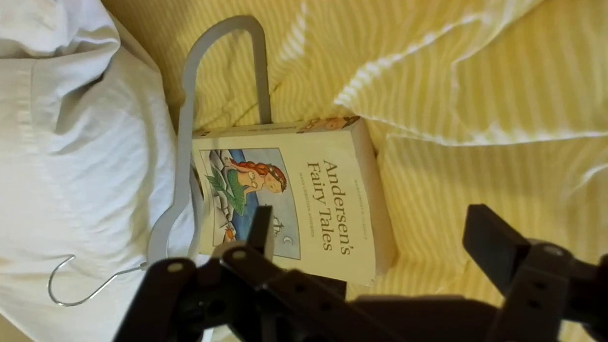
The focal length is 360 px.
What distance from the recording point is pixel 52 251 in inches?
13.00

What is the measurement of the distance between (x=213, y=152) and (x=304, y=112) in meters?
0.11

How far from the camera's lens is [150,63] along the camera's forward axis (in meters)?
0.34

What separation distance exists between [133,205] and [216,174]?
81 millimetres

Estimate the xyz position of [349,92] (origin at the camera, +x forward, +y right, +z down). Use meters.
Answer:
(0.229, 0.029, -0.050)

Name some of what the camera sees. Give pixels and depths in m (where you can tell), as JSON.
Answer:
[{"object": "grey clothes hanger", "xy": [184, 140]}, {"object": "book", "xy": [341, 189], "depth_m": 0.274}]

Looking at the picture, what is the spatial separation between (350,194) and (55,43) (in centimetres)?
22.9

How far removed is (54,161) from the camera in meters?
0.27

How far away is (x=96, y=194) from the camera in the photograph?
304 mm

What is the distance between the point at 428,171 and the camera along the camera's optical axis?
0.767ft

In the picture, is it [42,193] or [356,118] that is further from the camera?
[42,193]

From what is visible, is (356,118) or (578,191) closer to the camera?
(578,191)

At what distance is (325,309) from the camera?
0.275 ft

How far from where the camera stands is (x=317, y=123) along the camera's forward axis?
10.74 inches

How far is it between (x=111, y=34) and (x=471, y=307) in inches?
12.07

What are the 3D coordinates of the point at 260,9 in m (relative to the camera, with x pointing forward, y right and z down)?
(0.268, -0.032, -0.121)

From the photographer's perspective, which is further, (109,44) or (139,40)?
(139,40)

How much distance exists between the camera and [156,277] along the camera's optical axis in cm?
10.3
